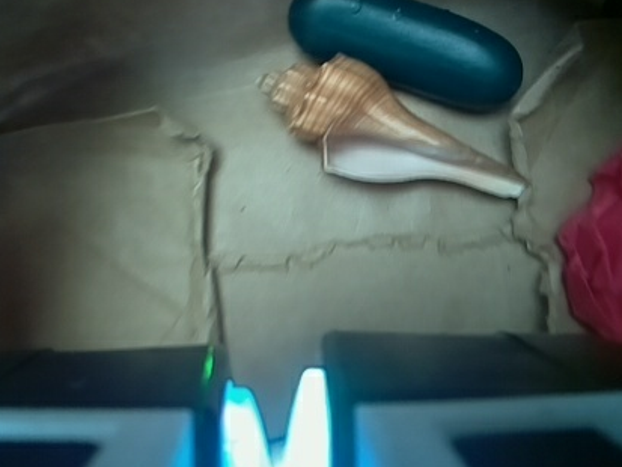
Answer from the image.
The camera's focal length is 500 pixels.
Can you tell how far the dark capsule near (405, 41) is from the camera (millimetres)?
about 153 millimetres
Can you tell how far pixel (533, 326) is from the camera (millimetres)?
about 171 millimetres
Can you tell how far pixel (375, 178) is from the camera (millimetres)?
about 164 millimetres
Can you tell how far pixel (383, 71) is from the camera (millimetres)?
about 158 millimetres
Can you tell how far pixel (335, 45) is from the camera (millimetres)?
about 157 millimetres
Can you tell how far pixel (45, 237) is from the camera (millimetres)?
about 170 millimetres
